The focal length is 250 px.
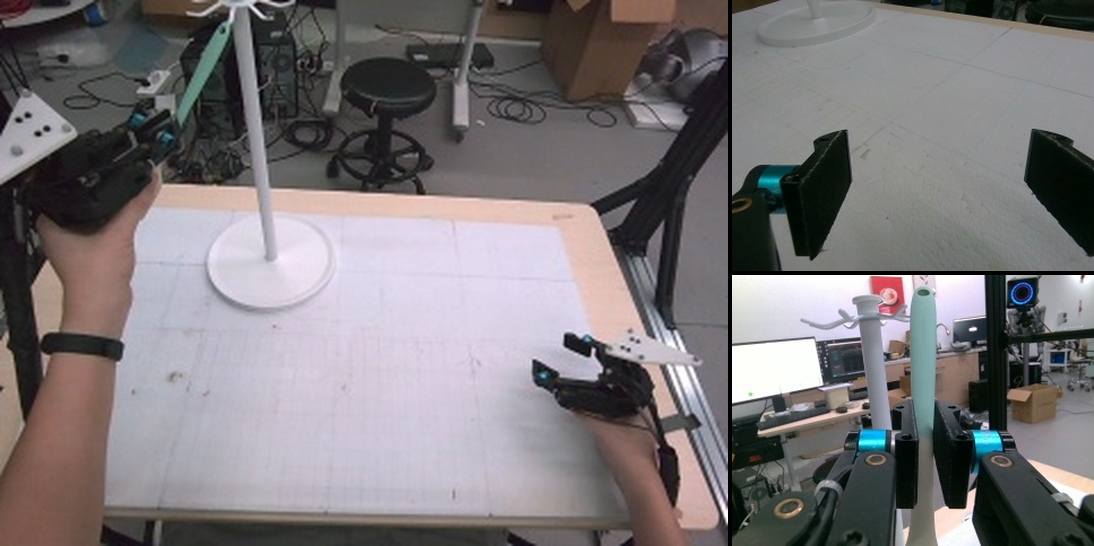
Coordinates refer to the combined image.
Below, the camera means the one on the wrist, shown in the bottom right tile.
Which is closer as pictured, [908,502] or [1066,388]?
[908,502]

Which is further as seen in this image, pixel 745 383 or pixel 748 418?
pixel 748 418

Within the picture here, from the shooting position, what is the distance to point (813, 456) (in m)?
2.535

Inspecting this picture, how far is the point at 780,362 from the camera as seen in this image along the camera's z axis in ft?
5.170

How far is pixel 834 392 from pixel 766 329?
1.510 meters

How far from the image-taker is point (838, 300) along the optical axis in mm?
2900

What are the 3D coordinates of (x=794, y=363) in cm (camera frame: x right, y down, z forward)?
(-81.0, -32.1, 163.7)

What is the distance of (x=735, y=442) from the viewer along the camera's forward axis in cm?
238.0

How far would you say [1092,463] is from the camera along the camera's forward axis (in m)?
1.945

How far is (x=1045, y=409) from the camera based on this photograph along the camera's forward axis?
2942mm

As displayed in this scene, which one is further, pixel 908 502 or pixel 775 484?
pixel 775 484

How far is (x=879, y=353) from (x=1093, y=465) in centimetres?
223.0

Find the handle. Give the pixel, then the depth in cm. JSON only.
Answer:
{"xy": [923, 360], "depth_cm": 11.0}

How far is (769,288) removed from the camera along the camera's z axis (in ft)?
8.189

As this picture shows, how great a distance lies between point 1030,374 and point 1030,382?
12.4 cm

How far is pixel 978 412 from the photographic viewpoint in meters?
3.449

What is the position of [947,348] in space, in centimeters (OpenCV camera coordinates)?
(52.0, -94.0, 377.7)

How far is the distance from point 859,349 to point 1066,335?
1408 mm
